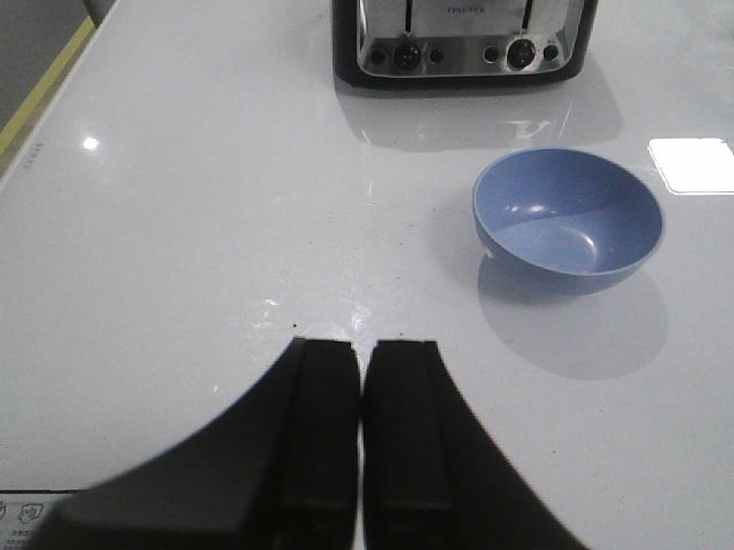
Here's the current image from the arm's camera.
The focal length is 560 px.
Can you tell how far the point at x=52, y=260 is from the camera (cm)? 46.0 cm.
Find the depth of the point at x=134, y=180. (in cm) 52.5 cm.
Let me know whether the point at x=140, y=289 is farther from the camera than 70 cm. No.
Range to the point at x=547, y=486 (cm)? 33.3 cm.
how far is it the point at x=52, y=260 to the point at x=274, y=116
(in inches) 10.0 in.
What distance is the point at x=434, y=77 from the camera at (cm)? 58.3 cm.
